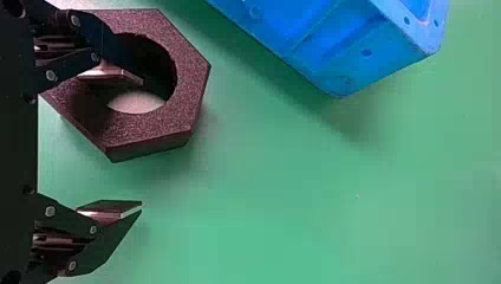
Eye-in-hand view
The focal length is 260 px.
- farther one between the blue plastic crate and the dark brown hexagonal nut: the blue plastic crate
